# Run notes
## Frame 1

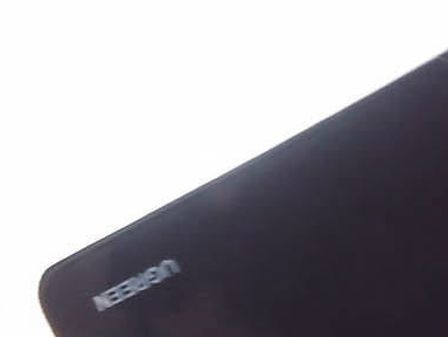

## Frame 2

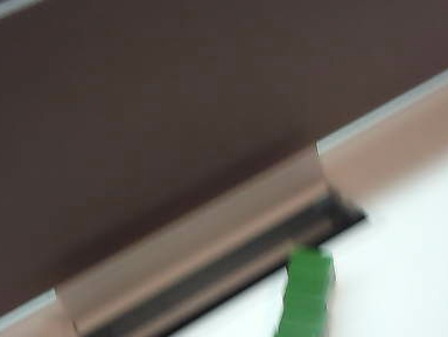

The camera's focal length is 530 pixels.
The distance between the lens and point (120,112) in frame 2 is 547 millimetres.
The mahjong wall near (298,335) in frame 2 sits 515 millimetres from the camera.
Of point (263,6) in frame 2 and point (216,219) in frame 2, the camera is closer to point (263,6) in frame 2.
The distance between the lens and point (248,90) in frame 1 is 204 millimetres.
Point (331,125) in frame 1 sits 196 millimetres from the camera.
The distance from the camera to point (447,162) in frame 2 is 712 millimetres.
